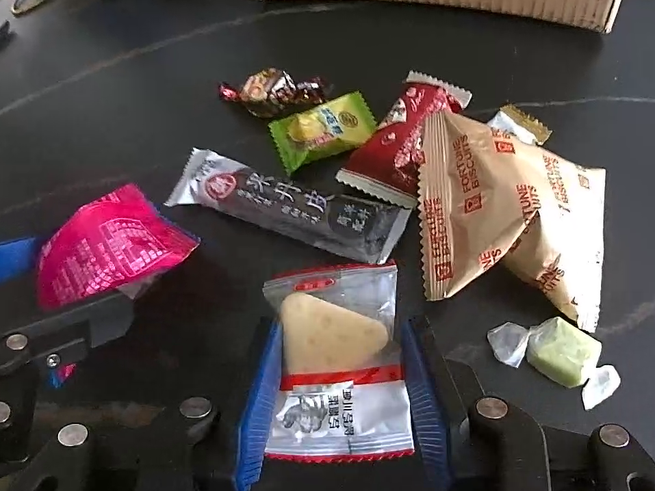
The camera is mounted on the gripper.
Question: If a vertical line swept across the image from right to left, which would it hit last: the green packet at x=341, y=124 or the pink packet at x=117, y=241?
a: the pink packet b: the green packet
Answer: a

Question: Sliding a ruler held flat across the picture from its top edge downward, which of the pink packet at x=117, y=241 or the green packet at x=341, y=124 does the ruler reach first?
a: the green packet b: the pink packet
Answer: a

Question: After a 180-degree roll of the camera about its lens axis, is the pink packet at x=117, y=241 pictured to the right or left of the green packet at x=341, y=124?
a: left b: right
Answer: b

